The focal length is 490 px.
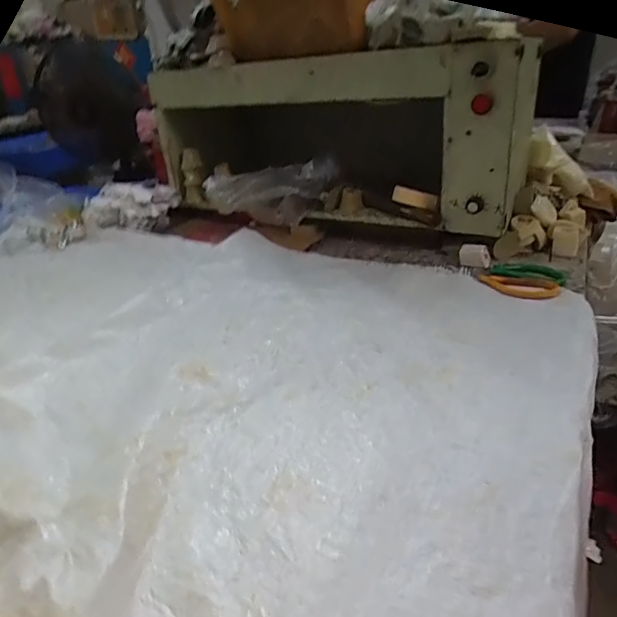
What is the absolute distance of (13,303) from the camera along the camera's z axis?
0.789 metres

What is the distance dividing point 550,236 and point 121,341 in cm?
69.6

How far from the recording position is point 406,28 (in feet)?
2.230

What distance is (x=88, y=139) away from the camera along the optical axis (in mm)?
1599

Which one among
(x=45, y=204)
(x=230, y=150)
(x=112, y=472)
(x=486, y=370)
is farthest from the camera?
(x=45, y=204)

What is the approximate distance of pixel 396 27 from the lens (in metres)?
0.690

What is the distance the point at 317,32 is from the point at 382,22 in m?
0.111

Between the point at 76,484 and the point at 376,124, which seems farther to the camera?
the point at 376,124

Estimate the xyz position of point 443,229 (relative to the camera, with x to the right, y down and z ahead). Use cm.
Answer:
(22.8, -13.3, 82.7)

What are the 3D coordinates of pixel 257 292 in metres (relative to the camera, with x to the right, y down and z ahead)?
(-0.078, -0.025, 0.748)

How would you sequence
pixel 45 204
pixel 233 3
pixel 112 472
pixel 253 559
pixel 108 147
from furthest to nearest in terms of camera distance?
pixel 108 147
pixel 45 204
pixel 233 3
pixel 112 472
pixel 253 559

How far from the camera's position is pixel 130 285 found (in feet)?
2.597

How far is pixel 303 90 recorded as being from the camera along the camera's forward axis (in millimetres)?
820

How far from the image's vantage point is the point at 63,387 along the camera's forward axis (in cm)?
56.9

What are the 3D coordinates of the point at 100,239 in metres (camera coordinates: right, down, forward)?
(-0.439, -0.146, 1.030)

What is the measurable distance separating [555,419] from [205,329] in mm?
432

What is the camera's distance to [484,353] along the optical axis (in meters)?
0.573

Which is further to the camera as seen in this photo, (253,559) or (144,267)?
(144,267)

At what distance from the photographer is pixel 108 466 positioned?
1.436 feet

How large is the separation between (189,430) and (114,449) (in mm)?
70

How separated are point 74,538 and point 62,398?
0.700 feet

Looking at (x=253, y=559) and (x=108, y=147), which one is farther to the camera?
(x=108, y=147)

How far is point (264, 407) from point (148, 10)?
48.08 inches
